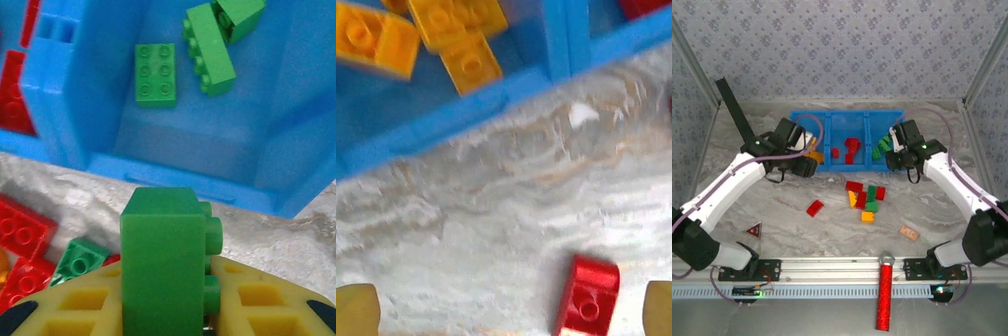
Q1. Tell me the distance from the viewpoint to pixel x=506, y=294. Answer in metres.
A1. 0.279 m.

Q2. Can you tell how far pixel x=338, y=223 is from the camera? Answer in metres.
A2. 0.275 m.

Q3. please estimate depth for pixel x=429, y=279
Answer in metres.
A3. 0.277 m.

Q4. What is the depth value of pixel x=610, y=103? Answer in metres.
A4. 0.280 m.

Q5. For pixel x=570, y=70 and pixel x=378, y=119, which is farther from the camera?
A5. Pixel x=378, y=119.

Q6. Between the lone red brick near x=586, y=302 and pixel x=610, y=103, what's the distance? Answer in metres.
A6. 0.140 m.

